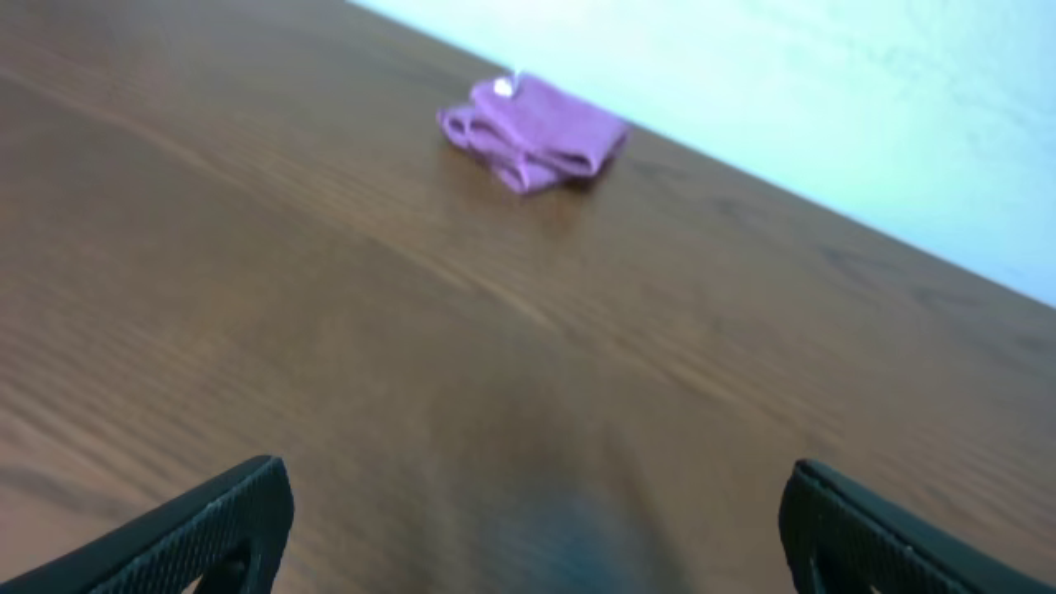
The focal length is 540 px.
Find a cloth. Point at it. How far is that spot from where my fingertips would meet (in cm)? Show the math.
Where the fingertips would meet: pixel (525, 487), depth ≈ 9.5 cm
Cloth: pixel (533, 131), depth ≈ 42.8 cm
Forward = object depth - fingertip depth = 42.8 - 9.5 = 33.3 cm
Right of the fingertips ≈ 0.3 cm
Down from the fingertips ≈ -16.7 cm
Straight-line distance = sqrt(forward^2 + right^2 + down^2) = sqrt(33.3^2 + 0.3^2 + (-16.7)^2) = 37.3 cm
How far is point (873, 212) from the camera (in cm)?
57.3
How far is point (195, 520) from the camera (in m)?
0.070
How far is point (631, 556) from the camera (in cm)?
24.2
